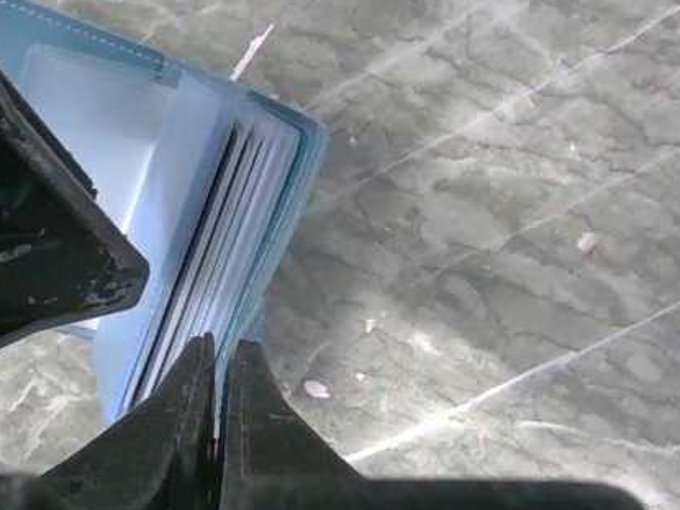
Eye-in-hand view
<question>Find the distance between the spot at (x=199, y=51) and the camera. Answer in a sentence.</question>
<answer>Measured from the camera, the spot at (x=199, y=51) is 230 mm away.</answer>
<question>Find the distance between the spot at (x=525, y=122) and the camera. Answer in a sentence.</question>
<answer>Measured from the camera, the spot at (x=525, y=122) is 216 mm away.</answer>
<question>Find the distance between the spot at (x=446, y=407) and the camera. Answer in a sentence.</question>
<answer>Measured from the camera, the spot at (x=446, y=407) is 231 mm away.</answer>
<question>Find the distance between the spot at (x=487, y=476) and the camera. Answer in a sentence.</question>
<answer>Measured from the camera, the spot at (x=487, y=476) is 232 mm away.</answer>
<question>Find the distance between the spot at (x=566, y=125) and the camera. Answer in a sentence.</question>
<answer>Measured from the camera, the spot at (x=566, y=125) is 215 mm away.</answer>
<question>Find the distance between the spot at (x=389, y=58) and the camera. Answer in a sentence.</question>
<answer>Measured from the camera, the spot at (x=389, y=58) is 220 mm away.</answer>
